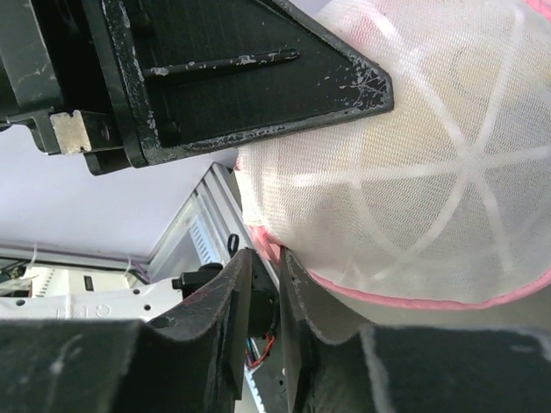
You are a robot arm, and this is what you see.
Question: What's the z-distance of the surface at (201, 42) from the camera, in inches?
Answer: Approx. 4.0 in.

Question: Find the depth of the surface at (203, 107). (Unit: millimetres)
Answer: Approx. 105 mm.

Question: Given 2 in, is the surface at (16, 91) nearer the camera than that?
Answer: No.

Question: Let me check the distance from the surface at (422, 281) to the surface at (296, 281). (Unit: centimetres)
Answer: Approx. 7.2 cm.

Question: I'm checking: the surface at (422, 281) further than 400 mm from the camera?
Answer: No.

